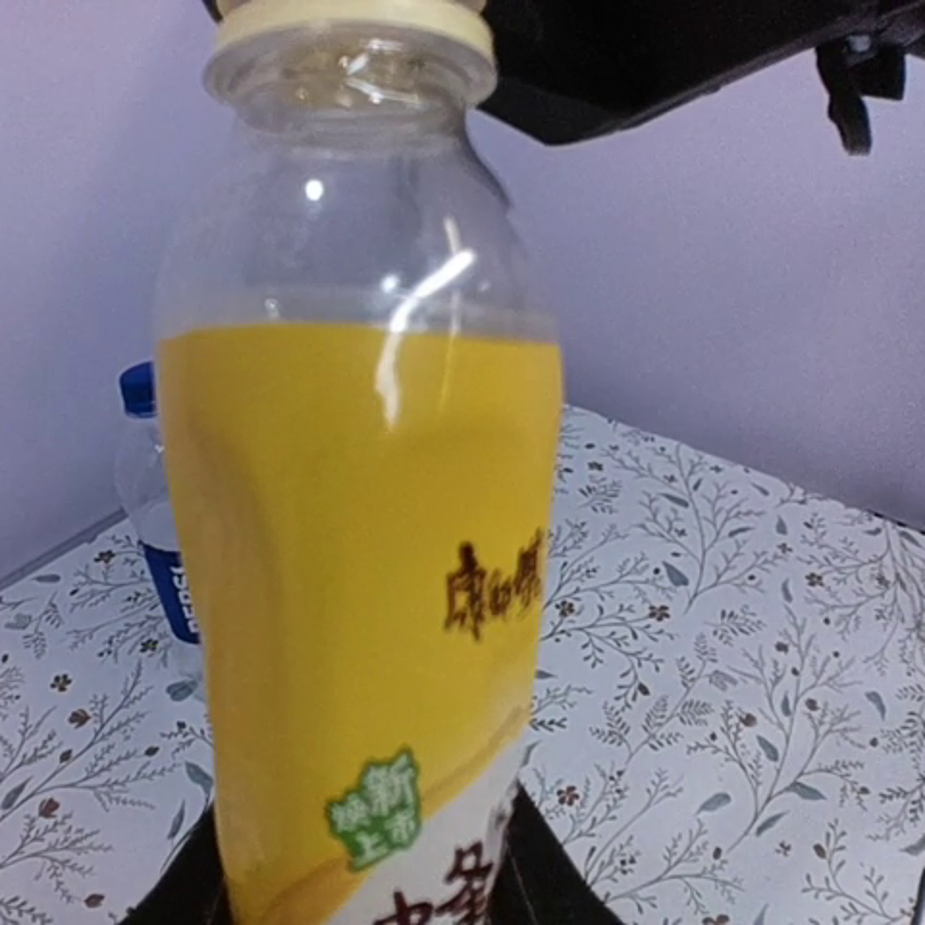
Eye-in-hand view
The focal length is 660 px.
**Question:** For an observer way out past the bottle at <361, 357> and the cap at <137, 394>, facing the camera, which would be the background object, the bottle at <361, 357> or the cap at <137, 394>?
**Answer:** the bottle

**Question:** Suppose you skip the cap at <137, 394> except when it is farther from the camera than the bottle at <361, 357>. Do you skip the cap at <137, 394>?
**Answer:** no

**Question:** Which way should a wrist camera swing, right or left, to re-center its view from the cap at <137, 394> to the bottle at <361, 357>?
**Answer:** right

**Question:** If this image were shown on a transparent display and viewed from its back, is the cap at <137, 394> to the right or left of the bottle at <361, 357>?
**Answer:** right

